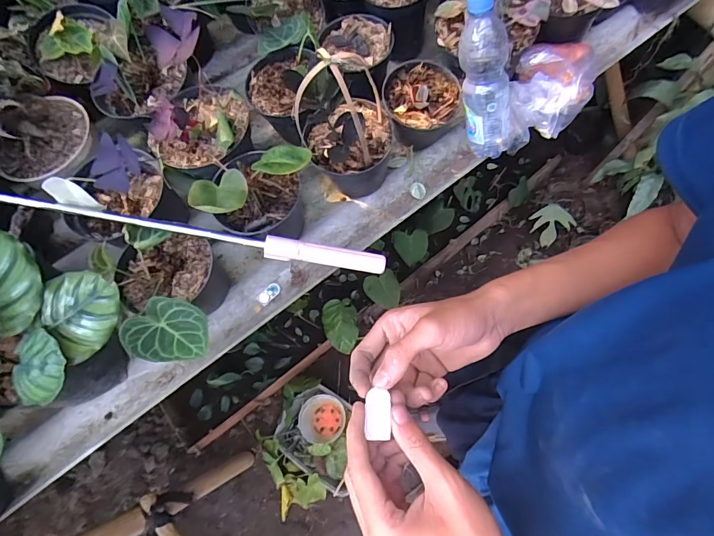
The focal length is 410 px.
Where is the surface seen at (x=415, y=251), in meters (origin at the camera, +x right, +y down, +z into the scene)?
(0.215, -0.060, 1.468)

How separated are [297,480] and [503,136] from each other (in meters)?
1.174

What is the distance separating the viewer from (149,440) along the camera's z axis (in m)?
1.389

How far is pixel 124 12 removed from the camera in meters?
0.626

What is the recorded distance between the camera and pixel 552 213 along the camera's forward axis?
4.417 feet

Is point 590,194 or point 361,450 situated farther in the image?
point 590,194

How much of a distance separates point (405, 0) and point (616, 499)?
2.359 ft

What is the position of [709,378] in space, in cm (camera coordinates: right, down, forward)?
(16.7, 5.2, 18.3)

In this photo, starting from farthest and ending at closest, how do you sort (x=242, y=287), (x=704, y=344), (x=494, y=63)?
(x=242, y=287) > (x=494, y=63) > (x=704, y=344)

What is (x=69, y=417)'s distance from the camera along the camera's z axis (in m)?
0.618

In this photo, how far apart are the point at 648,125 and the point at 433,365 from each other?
1.270 m

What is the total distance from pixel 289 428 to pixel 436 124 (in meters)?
1.061

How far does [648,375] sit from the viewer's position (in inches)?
8.74

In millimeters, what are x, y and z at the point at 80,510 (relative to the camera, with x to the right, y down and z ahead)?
(-867, 766, 1361)

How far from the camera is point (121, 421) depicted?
614 millimetres

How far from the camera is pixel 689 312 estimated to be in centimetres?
20.1

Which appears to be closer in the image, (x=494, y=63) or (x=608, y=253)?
(x=608, y=253)

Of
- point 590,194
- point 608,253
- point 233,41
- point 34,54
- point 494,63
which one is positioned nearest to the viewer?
point 608,253

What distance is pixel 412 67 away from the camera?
0.627 metres

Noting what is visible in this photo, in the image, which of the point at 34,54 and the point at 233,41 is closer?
the point at 34,54

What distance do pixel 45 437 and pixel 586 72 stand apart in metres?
0.942

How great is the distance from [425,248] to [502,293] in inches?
44.48

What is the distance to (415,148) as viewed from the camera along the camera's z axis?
2.213ft
